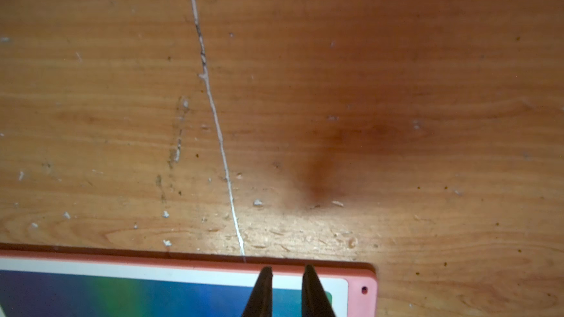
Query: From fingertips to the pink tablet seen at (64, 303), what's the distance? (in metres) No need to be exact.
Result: 0.17m
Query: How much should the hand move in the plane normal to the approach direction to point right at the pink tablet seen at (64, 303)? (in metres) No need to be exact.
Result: left: 0.16m; down: 0.06m
